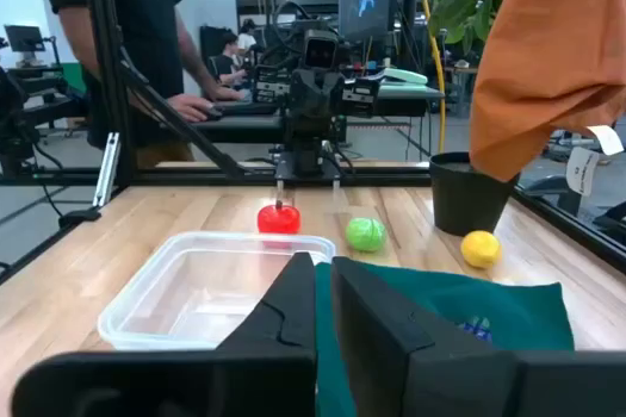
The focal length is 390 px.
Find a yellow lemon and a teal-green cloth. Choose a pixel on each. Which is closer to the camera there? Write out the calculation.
Yellow lemon: at (479, 246), depth ~ 45.3 cm
Teal-green cloth: at (522, 310), depth ~ 37.5 cm
Comparison: 37.5 < 45.3
Closer: teal-green cloth
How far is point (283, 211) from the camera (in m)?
0.505
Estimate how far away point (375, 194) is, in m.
0.709
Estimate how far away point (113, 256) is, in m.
0.506
